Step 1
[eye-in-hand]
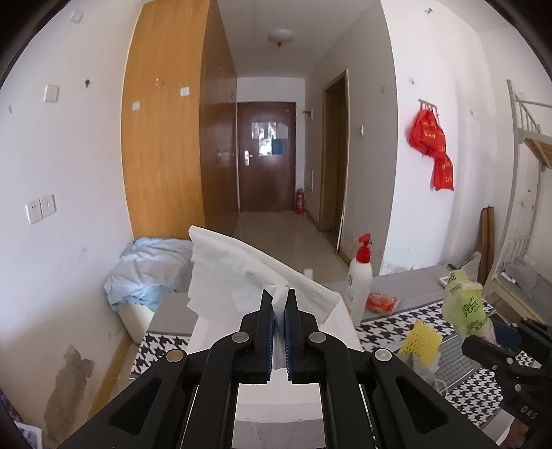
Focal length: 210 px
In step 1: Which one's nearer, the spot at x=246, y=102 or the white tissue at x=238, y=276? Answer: white tissue at x=238, y=276
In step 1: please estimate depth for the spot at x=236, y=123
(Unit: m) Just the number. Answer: 3.27
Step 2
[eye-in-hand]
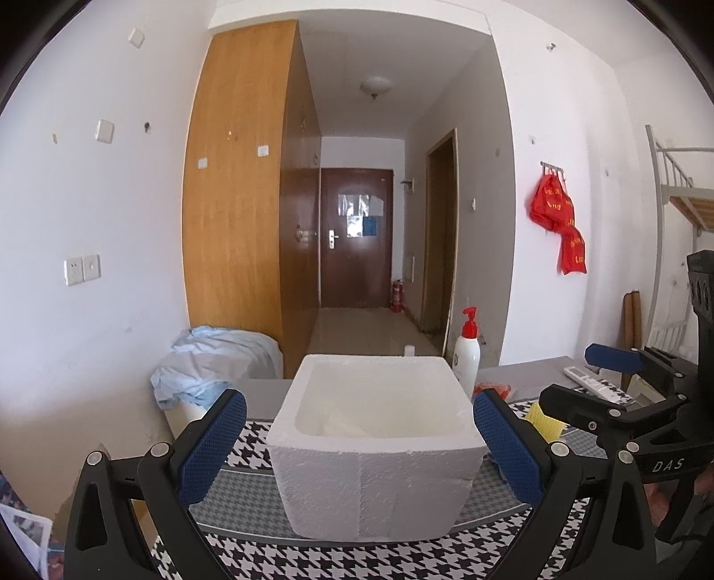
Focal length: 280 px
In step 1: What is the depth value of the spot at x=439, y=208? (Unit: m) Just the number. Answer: 1.36
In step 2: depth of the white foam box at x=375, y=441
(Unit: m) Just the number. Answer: 0.19
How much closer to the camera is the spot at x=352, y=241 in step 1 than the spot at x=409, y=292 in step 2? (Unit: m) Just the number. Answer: 1.60
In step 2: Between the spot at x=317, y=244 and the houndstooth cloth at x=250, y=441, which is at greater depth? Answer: spot at x=317, y=244
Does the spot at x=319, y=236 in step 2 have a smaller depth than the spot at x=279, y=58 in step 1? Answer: No
